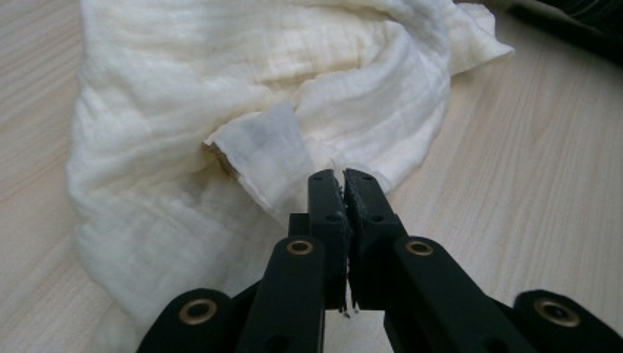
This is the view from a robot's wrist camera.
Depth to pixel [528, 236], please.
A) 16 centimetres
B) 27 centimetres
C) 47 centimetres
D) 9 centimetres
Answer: A)
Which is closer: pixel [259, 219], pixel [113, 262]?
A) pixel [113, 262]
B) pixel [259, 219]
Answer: A)
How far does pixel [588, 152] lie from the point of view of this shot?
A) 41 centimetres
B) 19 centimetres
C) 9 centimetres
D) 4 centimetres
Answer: B)
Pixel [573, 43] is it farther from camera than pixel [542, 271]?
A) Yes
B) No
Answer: A)
